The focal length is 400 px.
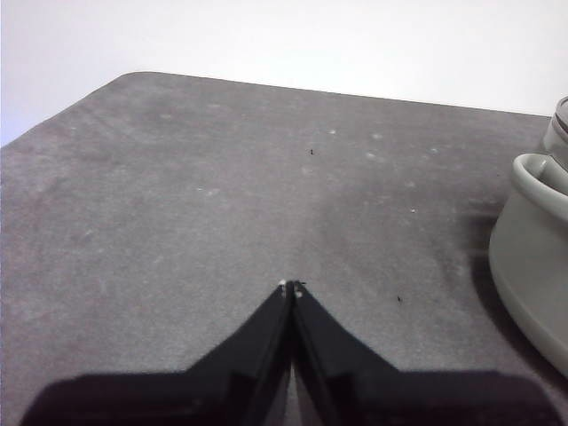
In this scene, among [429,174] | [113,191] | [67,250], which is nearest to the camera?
[67,250]

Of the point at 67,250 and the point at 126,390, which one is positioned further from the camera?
the point at 67,250

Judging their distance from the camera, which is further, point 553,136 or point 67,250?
point 67,250

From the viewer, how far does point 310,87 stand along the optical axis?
0.743 metres

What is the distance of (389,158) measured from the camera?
20.46 inches

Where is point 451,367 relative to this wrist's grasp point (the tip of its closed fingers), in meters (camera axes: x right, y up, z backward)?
(0.102, -0.071, -0.125)

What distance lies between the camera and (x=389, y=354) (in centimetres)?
26.1

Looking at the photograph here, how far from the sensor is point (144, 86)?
671mm

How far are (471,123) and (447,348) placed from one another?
0.499m

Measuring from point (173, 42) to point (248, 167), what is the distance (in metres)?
0.383

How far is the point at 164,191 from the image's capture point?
40.0 centimetres

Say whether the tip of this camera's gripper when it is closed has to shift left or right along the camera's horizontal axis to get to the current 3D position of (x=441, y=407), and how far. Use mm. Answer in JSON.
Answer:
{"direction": "right", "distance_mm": 19}

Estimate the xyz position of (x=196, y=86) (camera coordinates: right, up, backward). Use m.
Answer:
(-0.162, 0.219, -0.696)

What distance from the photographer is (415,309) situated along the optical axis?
29.8 centimetres

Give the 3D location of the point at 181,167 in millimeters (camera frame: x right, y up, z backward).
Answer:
(-120, 51, -445)

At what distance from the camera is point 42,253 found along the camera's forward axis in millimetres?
309

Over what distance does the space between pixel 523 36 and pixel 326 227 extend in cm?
56.2

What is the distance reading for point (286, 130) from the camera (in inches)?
22.26

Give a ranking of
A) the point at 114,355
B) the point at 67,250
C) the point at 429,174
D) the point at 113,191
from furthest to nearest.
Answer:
the point at 429,174 > the point at 113,191 > the point at 67,250 > the point at 114,355

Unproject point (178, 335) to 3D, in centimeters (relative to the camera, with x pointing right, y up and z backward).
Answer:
(-7.1, -7.8, -25.8)

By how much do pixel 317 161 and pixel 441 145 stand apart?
0.200m

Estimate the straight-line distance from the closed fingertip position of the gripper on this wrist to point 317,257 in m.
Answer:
0.206

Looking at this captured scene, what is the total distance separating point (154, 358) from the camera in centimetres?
24.3

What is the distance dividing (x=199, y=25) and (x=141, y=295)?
0.562 metres

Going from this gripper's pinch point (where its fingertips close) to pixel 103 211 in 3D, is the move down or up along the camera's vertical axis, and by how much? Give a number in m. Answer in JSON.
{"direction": "up", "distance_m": 0.029}

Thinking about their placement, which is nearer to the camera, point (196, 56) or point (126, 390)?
point (126, 390)

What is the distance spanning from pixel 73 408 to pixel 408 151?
0.539 meters
